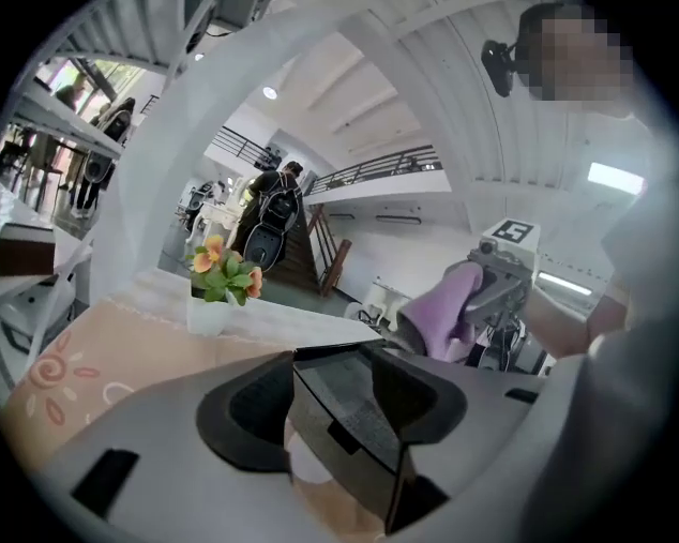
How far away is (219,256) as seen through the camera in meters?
0.19

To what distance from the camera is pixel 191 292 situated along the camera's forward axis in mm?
175

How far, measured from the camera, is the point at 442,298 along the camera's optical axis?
5.27 inches

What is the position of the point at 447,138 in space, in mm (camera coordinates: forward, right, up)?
(1265, 1159, 1419)

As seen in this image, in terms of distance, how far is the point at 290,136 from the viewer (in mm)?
4565

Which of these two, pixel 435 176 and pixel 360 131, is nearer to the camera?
pixel 435 176

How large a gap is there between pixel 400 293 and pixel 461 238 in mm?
1644

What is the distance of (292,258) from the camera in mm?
3353

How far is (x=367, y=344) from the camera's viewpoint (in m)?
0.29

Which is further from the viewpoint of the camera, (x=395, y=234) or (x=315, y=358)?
(x=395, y=234)

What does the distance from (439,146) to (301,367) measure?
2260 millimetres

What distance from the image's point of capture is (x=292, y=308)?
20.15 inches

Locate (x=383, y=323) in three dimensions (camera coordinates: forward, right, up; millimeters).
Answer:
(3151, 905, -1067)

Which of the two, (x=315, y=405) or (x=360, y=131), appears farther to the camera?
(x=360, y=131)

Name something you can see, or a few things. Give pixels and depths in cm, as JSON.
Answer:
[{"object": "cloth", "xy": [448, 310], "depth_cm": 13.4}]

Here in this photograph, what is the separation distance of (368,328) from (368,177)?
13.055 ft

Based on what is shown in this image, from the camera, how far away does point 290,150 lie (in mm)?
4815

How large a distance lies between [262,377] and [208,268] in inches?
7.41
